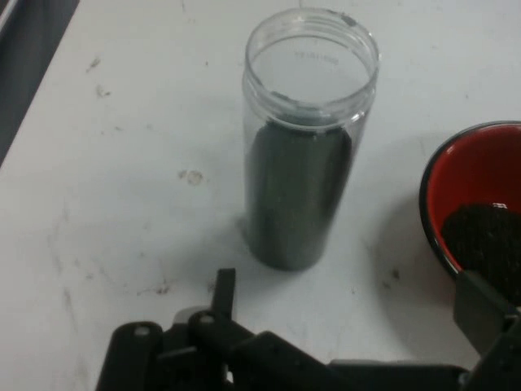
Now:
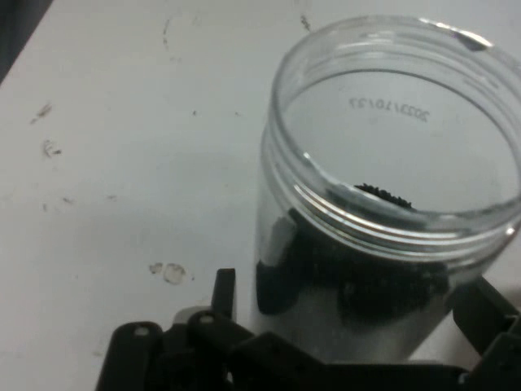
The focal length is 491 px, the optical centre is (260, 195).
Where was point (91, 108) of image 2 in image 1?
[129, 61]
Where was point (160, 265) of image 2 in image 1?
[185, 171]
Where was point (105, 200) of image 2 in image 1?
[144, 128]
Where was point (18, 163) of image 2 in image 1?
[79, 102]
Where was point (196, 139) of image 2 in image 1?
[208, 84]
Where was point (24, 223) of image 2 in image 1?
[89, 144]
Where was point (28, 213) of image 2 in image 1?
[90, 137]
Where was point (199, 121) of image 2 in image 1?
[210, 70]
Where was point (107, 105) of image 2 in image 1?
[141, 58]
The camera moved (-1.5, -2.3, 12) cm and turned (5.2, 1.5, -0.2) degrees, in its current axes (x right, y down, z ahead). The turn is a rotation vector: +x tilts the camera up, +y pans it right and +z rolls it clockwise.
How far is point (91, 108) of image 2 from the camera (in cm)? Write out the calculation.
Same point in image 1: (129, 61)
Lens distortion: small
With the camera's turn undone = (129, 61) rotated by (-5.2, -1.5, 0.2) degrees = (118, 107)
Shift in x = 118 − 91 = 27 px
Pixels from centre = 118 − 260 = -142 px
Depth = (focal length × move right − pixels from centre × move ahead) / shift = (491 × (-1.5) − (-142) × 12) / 27 = (-736.5 − (-1704)) / 27 = 967.5 / 27 = 35.8 cm
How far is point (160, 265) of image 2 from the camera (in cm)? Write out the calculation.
Same point in image 1: (185, 171)
Lens distortion: small
With the camera's turn undone = (185, 171) rotated by (-5.2, -1.5, 0.2) degrees = (172, 215)
Shift in y = 215 − 265 = -50 px
Pixels from centre = 215 − 195 = 20 px
Depth = (focal length × move down − pixels from centre × move ahead) / shift = (491 × (-2.3) − 20 × 12) / (-50) = (-1129.3 − 240) / (-50) = -1369.3 / (-50) = 27.4 cm
